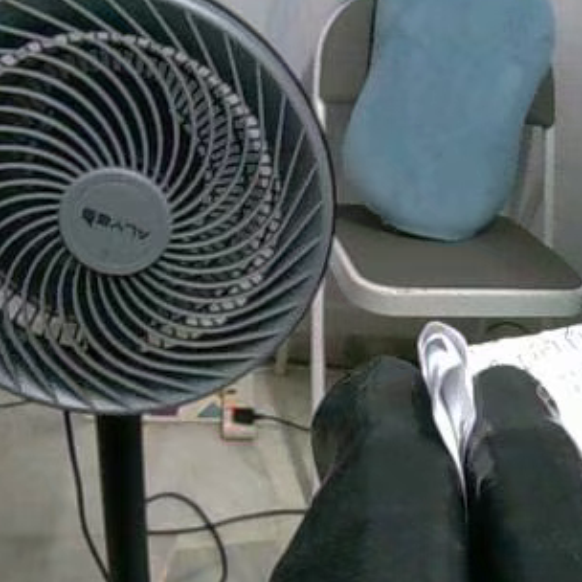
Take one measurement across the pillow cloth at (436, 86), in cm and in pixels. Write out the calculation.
Actual span ≈ 25.7 cm
Edges: (368, 73), (528, 104)
Apparent span = √((528 - 368)² + (104 - 73)²) = 163 px
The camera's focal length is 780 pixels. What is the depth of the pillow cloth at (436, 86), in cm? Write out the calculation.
Distance from the camera = focal length · actual span / apparent span = 780 · 25.7 / 163 = 123.0 cm
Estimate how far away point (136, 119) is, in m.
0.428
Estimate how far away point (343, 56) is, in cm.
118.5
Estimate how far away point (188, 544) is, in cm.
111.9
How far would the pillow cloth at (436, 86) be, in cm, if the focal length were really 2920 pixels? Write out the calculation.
Distance from the camera = focal length · actual span / apparent span = 2920 · 25.7 / 163 = 460.4 cm
